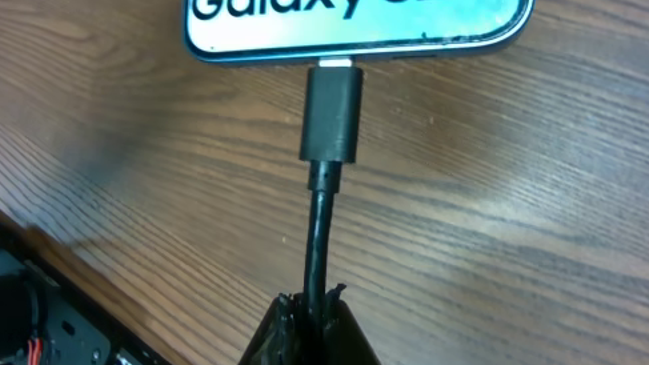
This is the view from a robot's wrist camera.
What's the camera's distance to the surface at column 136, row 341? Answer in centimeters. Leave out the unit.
33.2
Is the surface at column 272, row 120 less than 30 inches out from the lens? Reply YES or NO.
YES
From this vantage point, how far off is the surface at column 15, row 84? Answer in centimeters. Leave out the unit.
43.6
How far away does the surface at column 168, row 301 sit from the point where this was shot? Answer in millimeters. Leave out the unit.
333
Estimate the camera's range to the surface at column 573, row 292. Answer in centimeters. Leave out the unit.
23.3
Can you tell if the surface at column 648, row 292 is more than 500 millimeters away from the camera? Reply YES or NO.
NO
